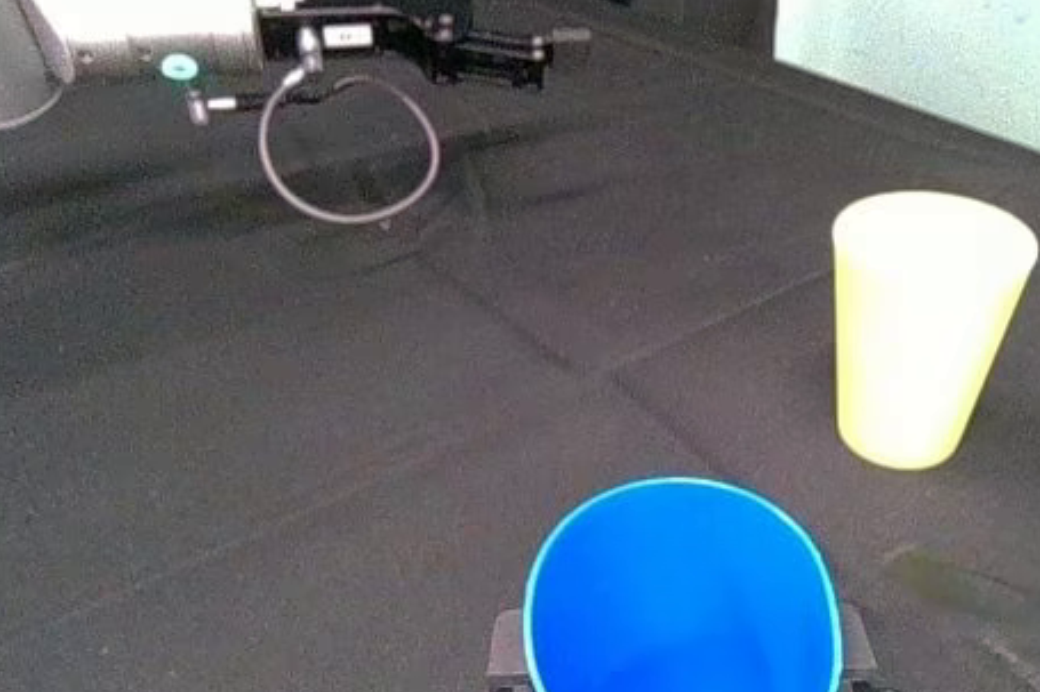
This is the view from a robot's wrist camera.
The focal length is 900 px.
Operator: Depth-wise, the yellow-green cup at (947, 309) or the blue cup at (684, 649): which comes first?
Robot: Going with the blue cup.
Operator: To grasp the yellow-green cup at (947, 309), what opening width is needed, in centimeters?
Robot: 5.2 centimeters or so.
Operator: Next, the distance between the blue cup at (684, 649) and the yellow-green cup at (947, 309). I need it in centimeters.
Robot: Close to 13.7 centimeters.
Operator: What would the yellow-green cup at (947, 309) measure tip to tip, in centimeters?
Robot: I make the yellow-green cup at (947, 309) about 9.6 centimeters.
